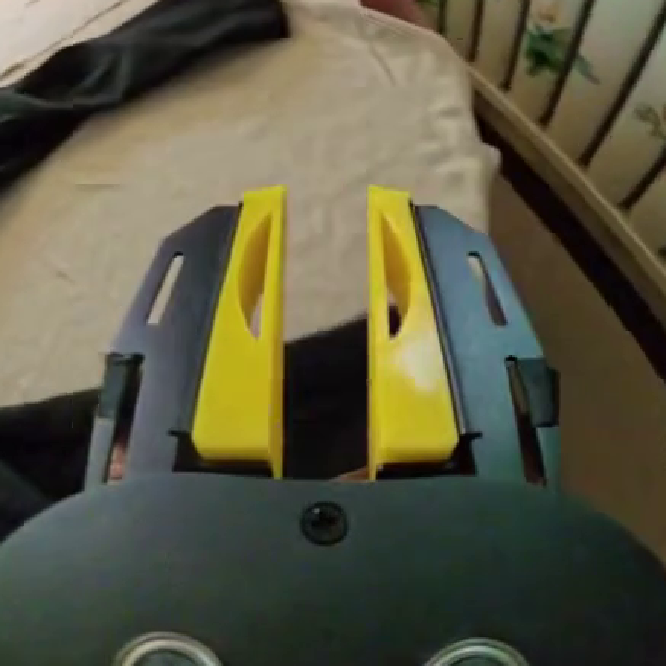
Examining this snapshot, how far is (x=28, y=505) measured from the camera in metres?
0.28

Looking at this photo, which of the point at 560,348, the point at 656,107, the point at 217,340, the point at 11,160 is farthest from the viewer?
the point at 560,348

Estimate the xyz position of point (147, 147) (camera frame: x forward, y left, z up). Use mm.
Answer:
(366, 186, 174)

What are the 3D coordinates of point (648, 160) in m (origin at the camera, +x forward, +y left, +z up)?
(0.604, -0.579, 0.264)

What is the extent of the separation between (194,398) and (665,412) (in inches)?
52.60

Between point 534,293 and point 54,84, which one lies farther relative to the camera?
point 534,293

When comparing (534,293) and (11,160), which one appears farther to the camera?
(534,293)

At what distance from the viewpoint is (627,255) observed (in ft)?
2.89

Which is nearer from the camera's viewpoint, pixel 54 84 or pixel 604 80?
pixel 54 84

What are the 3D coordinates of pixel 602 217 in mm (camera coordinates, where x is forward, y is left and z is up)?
(806, -595, 214)

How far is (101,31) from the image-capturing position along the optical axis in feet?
1.42

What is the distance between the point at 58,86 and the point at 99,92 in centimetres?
7.5

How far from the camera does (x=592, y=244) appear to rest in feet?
3.27

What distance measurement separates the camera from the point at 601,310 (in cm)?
108.6

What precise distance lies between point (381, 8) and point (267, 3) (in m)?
0.13

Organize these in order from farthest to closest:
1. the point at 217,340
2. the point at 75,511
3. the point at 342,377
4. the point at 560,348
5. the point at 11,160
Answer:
1. the point at 560,348
2. the point at 11,160
3. the point at 342,377
4. the point at 217,340
5. the point at 75,511

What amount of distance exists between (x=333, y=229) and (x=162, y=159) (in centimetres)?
18.6

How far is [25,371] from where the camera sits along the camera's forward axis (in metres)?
0.33

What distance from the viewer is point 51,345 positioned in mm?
328

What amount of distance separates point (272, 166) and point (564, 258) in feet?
3.52

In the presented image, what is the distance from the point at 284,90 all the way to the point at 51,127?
0.904ft

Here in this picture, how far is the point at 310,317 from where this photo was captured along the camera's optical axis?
309mm

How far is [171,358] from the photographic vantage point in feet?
0.25
